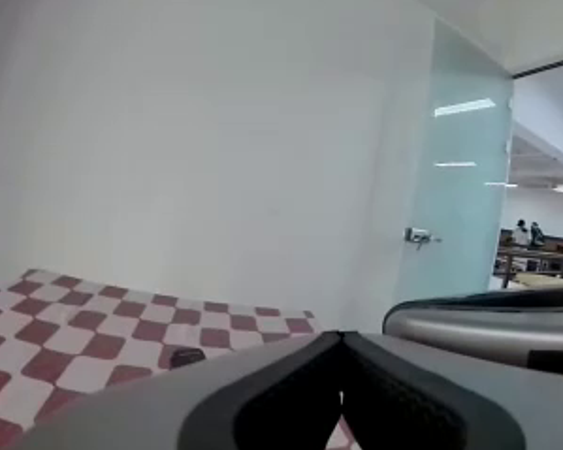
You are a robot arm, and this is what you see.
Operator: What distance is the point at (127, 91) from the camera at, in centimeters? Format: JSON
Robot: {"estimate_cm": 114.6}
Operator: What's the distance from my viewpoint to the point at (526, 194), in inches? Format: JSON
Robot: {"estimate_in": 142.4}
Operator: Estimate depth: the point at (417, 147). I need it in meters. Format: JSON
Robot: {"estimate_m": 1.402}
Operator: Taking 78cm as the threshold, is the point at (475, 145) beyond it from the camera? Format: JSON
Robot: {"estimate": true}
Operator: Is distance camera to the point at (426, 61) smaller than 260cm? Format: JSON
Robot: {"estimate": true}
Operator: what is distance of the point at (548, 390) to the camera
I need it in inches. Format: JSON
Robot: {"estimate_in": 1.8}
